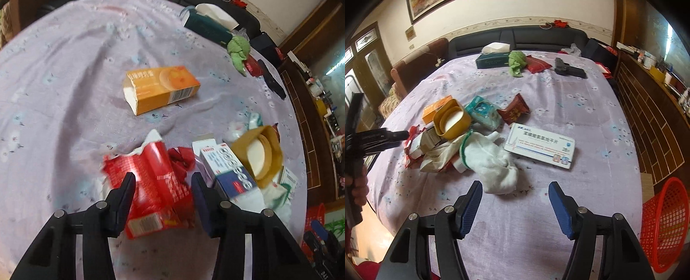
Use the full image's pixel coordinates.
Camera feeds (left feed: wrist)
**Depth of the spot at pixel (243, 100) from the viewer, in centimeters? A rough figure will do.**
The camera is 29 cm from the spot at pixel (243, 100).

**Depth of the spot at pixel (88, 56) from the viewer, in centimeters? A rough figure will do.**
The camera is 17 cm from the spot at pixel (88, 56).

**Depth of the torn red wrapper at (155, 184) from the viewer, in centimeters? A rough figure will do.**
The camera is 12 cm from the torn red wrapper at (155, 184).

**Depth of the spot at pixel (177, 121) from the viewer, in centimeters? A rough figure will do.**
The camera is 20 cm from the spot at pixel (177, 121).

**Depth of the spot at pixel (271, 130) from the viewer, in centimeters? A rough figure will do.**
The camera is 15 cm from the spot at pixel (271, 130).

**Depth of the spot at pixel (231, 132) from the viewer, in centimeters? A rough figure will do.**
The camera is 19 cm from the spot at pixel (231, 132).

